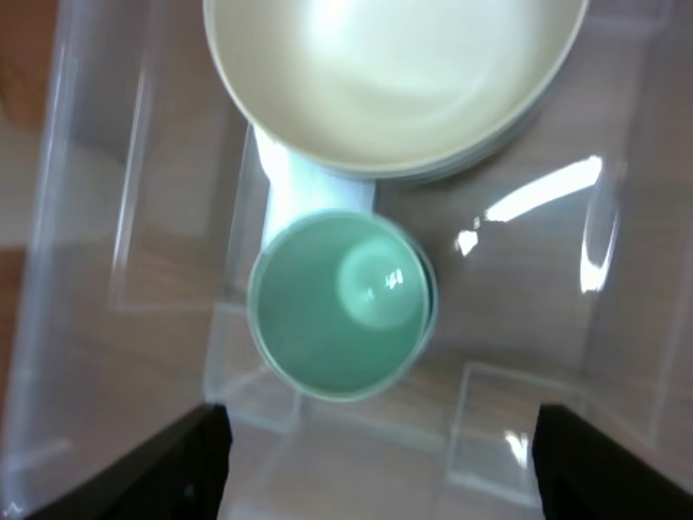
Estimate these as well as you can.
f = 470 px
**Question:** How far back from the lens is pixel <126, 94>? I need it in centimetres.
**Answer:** 23

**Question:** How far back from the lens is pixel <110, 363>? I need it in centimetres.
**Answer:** 37

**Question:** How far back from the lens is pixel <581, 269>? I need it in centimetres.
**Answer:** 26

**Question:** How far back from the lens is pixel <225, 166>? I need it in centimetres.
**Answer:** 33

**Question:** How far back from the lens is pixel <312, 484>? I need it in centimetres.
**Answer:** 32

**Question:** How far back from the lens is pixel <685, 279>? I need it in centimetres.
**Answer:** 25

